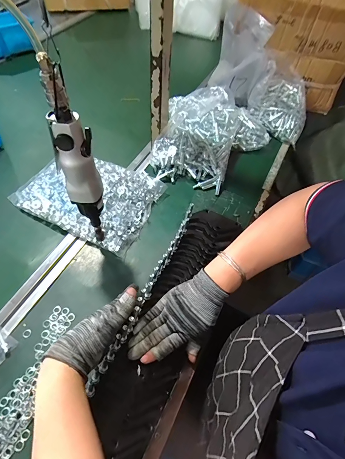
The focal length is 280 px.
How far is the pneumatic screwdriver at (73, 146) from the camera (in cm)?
40.4
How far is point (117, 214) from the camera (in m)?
0.573
